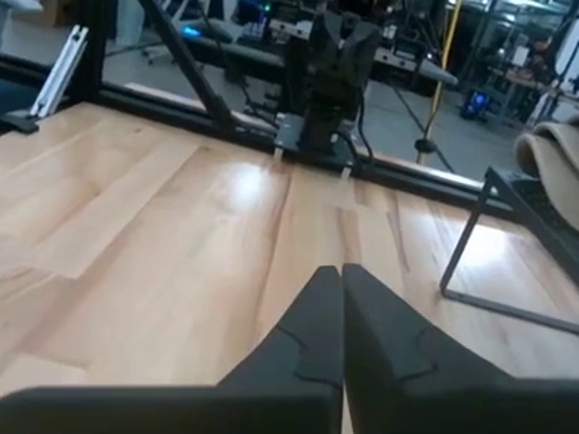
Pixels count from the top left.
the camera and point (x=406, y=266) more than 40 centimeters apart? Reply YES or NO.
YES.
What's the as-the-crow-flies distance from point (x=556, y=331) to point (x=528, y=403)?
52.8 centimeters.
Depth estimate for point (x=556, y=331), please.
48.8 centimeters.
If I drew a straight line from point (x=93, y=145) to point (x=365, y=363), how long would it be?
58.6 centimeters.
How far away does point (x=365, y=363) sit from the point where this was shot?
7.8 centimeters.
